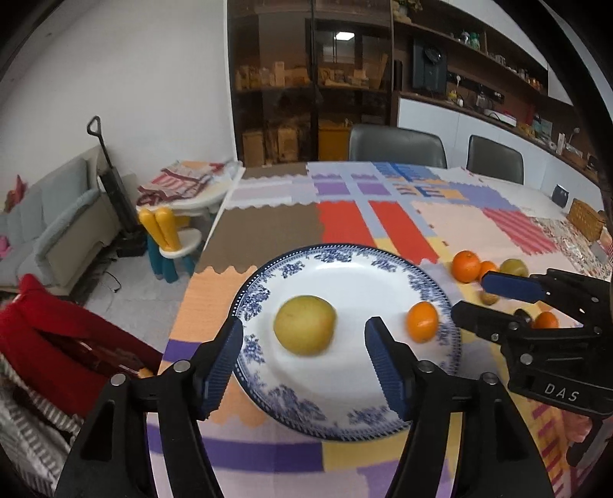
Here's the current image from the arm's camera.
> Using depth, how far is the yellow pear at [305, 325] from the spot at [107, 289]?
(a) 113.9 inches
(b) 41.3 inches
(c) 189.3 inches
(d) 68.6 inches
d
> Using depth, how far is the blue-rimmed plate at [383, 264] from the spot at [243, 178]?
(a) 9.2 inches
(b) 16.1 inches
b
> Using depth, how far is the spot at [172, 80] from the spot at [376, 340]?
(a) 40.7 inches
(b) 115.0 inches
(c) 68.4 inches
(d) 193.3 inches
c
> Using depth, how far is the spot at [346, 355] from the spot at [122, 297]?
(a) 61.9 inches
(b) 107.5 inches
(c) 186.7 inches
a
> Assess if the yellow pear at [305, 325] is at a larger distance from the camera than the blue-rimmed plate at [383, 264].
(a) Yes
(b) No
b
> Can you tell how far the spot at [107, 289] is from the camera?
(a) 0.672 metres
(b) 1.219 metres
b
